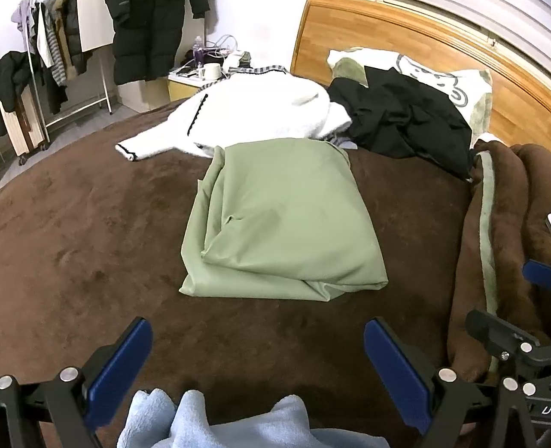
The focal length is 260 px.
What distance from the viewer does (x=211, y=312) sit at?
0.327 m

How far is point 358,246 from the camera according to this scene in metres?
0.360

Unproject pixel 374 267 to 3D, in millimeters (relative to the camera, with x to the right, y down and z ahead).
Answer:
(140, 58, 350)

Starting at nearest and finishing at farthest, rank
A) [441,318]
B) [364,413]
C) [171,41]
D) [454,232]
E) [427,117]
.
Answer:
[364,413], [441,318], [454,232], [427,117], [171,41]

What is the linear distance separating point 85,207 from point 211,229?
0.274 m

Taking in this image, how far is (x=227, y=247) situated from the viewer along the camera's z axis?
32.1 cm

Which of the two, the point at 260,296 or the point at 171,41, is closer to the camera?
the point at 260,296

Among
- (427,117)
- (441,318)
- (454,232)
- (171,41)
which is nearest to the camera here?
(441,318)

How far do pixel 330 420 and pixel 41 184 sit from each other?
725 millimetres

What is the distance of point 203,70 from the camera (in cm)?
124.0

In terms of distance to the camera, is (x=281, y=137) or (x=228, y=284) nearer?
(x=228, y=284)

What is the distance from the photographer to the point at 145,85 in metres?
1.433

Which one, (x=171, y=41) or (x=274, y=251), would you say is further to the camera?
(x=171, y=41)

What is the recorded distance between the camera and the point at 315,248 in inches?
13.87

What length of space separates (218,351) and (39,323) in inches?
10.89

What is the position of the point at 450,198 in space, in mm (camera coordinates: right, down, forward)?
(468, -77, 594)

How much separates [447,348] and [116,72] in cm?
177.5

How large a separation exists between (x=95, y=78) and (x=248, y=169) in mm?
2138

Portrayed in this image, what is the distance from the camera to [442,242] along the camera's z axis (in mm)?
473

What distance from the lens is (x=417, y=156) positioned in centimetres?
72.2

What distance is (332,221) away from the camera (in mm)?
393

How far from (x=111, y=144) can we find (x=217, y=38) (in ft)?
4.691

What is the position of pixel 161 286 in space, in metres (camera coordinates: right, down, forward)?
(-0.160, 0.086, 0.339)
